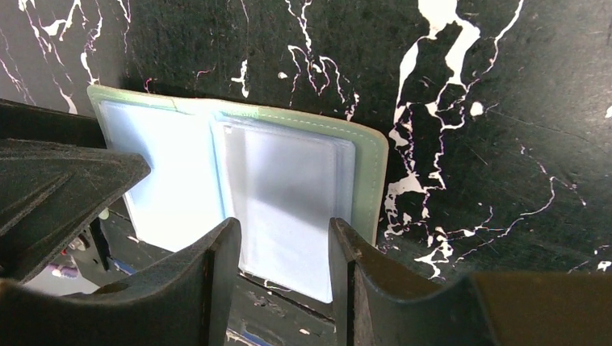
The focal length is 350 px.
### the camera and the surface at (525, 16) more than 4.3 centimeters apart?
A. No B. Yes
B.

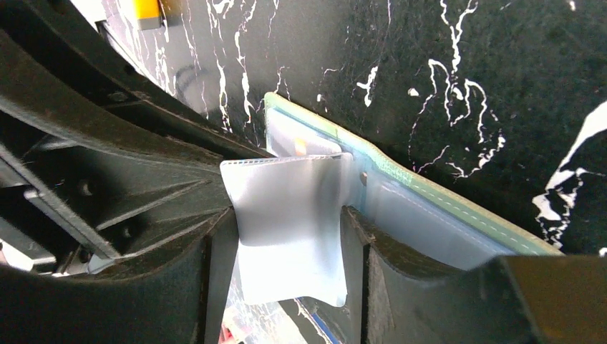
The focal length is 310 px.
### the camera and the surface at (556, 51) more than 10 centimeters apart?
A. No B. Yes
A.

